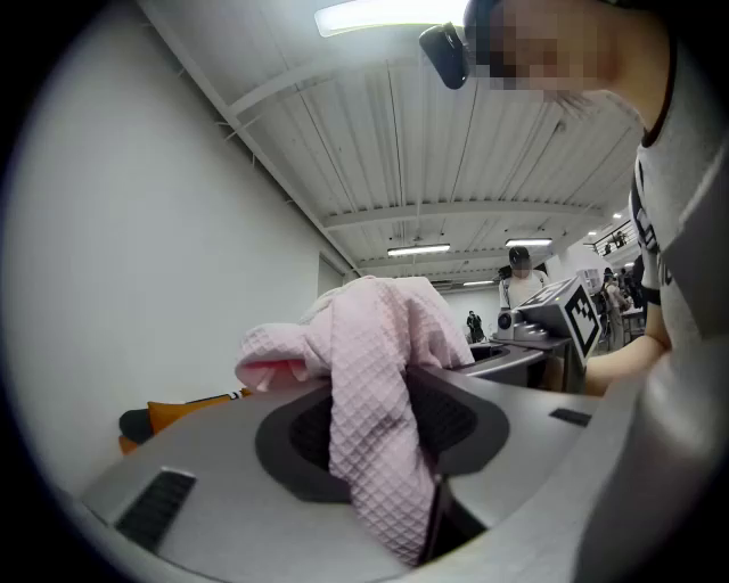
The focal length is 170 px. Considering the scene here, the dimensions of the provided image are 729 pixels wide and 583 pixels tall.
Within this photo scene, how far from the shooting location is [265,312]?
1.630 metres

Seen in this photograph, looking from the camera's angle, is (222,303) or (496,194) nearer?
(222,303)

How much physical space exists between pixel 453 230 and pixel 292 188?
8.565 ft

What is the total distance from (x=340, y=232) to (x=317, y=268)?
0.797 metres

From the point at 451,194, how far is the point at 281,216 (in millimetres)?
2236

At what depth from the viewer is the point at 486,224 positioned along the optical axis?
2.518 m

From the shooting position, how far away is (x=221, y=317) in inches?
45.06

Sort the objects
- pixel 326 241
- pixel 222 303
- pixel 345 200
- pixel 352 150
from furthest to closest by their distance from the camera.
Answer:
1. pixel 326 241
2. pixel 345 200
3. pixel 352 150
4. pixel 222 303

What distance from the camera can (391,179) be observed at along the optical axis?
1.872m

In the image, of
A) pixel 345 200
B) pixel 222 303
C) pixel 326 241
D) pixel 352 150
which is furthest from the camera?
pixel 326 241

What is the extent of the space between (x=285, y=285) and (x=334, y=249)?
4.959ft

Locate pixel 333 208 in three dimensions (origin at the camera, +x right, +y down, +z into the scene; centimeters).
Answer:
(-52.1, -121.5, 235.7)

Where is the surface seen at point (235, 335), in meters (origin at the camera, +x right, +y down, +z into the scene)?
(-1.162, 0.385, 1.254)

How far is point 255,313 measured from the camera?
59.04 inches

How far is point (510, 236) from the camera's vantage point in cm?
270.0

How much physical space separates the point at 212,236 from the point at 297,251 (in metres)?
1.152

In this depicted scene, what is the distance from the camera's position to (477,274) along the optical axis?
366.6 cm

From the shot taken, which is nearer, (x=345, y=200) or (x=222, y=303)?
(x=222, y=303)

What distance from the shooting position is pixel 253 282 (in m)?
1.495

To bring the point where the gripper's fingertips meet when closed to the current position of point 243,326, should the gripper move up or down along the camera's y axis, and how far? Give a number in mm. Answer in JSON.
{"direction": "down", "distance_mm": 265}

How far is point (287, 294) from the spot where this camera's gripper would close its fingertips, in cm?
210.6

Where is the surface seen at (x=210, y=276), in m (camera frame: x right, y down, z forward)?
(-1.243, -0.120, 1.065)

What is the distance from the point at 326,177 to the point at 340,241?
1.367 meters

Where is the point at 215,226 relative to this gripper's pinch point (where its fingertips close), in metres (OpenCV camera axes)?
(-1.266, -0.593, 0.980)

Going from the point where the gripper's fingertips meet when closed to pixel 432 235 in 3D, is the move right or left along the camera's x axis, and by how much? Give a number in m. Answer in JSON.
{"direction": "right", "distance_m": 1.150}

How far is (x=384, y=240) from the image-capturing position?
125.01 inches

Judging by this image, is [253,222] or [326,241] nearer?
[253,222]
